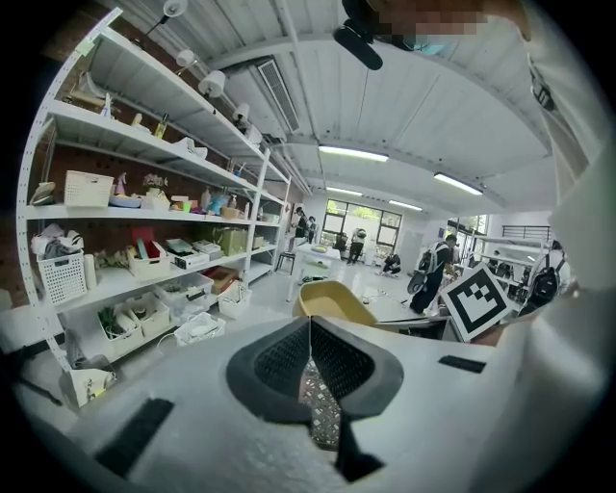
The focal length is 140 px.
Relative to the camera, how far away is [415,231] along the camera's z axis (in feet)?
18.30

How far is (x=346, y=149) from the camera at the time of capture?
216.9cm

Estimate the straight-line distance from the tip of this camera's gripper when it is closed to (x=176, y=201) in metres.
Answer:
1.44

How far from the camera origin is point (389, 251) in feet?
18.91

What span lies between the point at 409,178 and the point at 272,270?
409.5 cm

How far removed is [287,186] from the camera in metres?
2.69

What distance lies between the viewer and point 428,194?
3618mm

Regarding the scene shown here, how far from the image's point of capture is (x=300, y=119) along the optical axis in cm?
205.1

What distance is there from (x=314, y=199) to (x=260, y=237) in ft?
14.49

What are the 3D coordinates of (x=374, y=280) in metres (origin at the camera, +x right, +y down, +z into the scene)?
(1.895, 1.002, 3.854)

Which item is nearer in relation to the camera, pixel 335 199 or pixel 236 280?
pixel 236 280

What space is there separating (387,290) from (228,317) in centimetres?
340.4

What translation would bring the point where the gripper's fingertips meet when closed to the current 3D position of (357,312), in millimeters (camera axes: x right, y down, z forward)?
(80, 67, 129)

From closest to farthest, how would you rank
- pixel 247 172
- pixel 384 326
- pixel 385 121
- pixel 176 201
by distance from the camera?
pixel 384 326 → pixel 176 201 → pixel 385 121 → pixel 247 172

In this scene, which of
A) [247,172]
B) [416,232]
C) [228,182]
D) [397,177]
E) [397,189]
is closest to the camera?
[228,182]

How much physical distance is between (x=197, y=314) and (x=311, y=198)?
5.74 metres

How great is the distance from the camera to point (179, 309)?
861 millimetres

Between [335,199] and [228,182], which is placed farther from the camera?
[335,199]

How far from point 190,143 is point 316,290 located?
4.323ft

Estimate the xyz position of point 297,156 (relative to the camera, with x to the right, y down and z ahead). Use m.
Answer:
(-0.281, -2.413, 3.554)

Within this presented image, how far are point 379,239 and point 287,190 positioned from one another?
4.69 m

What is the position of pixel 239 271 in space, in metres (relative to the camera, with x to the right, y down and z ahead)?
(-1.013, 0.375, 1.991)

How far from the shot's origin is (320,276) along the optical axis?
9.507 ft

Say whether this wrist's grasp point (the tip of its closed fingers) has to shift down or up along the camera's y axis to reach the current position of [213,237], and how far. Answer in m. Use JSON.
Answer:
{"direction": "up", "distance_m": 0.146}

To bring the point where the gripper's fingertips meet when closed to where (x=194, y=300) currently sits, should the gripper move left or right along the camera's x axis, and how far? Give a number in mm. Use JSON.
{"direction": "left", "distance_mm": 967}

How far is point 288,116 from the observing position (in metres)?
1.69

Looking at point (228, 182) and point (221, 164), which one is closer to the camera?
point (228, 182)
